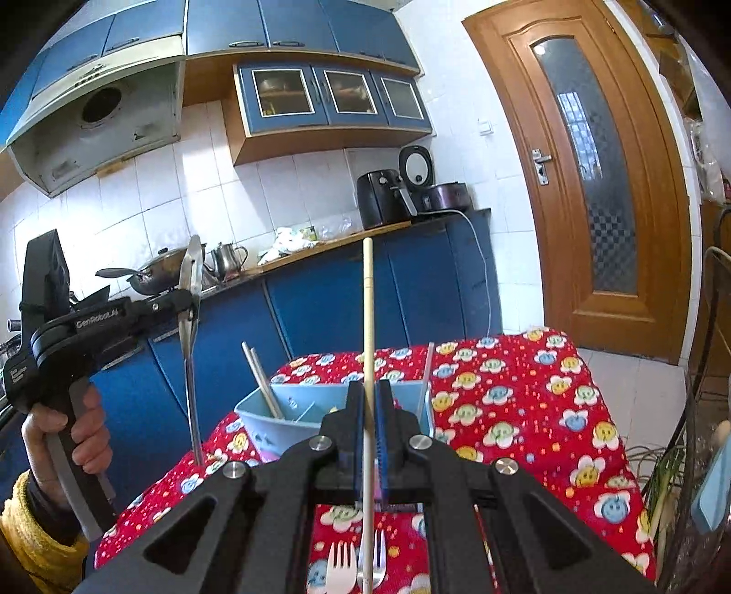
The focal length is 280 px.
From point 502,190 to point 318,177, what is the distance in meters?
0.979

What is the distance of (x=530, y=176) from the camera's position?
1074mm

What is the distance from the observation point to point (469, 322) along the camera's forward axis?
1.375 metres

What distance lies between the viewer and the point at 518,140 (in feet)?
3.362

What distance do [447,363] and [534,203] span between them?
1.172 meters

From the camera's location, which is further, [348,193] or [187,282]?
[348,193]

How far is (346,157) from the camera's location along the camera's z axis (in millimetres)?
1404

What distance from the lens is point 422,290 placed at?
1.144 metres

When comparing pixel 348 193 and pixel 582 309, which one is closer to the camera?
pixel 582 309

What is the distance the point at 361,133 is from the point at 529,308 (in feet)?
4.280

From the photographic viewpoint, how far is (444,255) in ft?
3.954

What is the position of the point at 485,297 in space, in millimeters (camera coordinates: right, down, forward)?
(653, -109, 1442)

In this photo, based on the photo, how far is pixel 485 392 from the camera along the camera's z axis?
0.337 metres

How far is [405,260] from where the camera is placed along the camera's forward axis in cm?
107.0

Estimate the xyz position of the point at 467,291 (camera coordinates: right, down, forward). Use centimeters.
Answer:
(50.4, -12.8, 133.2)

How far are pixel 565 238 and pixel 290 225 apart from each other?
4.448ft

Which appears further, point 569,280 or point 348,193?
point 348,193
